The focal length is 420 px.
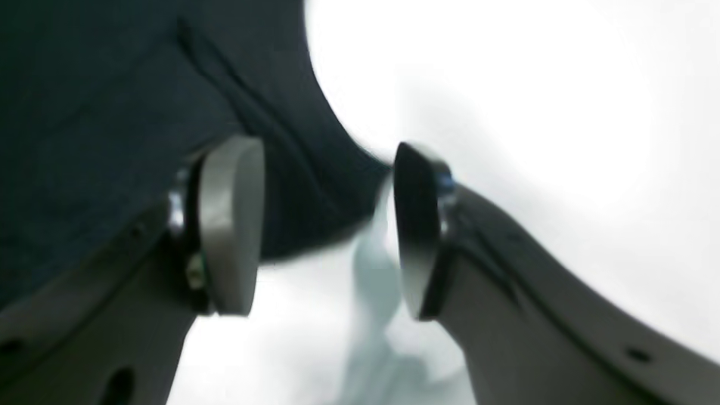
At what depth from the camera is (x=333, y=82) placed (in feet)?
0.784

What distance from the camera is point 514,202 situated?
0.735ft

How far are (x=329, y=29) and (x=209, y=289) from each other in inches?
7.63

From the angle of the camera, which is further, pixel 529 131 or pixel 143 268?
pixel 529 131

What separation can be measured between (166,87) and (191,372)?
0.176m

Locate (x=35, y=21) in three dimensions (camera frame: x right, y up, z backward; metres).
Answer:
(-0.225, 0.126, -0.266)

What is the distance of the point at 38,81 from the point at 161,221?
26.6cm

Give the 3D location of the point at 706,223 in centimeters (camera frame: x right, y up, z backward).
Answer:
(16.7, -1.0, -21.5)

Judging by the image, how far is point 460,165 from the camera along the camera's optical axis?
22.8cm

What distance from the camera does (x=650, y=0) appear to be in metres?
0.223

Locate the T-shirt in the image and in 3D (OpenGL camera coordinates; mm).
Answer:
[27, 80], at (-228, 84, -264)

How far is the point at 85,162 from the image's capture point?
0.255 meters

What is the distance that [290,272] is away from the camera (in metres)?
0.235

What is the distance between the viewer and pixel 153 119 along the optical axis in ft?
0.824

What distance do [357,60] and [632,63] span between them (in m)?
0.141

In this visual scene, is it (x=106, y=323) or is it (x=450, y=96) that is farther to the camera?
(x=450, y=96)

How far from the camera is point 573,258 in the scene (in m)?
0.220

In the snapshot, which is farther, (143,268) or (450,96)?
(450,96)
